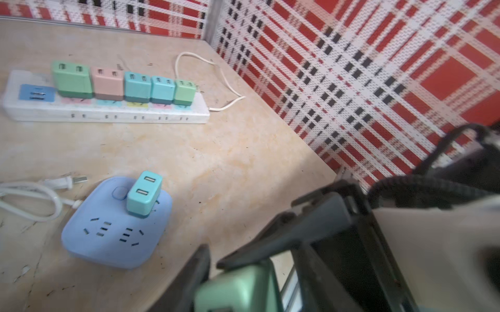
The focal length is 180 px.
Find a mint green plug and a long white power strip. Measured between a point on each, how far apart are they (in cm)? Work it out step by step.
Mint green plug: at (72, 75), depth ≈ 26.0 cm
Long white power strip: at (47, 109), depth ≈ 26.0 cm
Gap across the image ≈ 6.0 cm
Depth gap = 26.0 − 26.0 = 0.0 cm
Straight-line distance = √(gap across the image² + depth gap²) = √(6.0² + 0.0²) = 6.0 cm
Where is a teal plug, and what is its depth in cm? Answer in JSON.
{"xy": [143, 194], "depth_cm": 20.8}
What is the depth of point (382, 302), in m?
0.10
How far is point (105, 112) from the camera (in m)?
0.30
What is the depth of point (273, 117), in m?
0.61
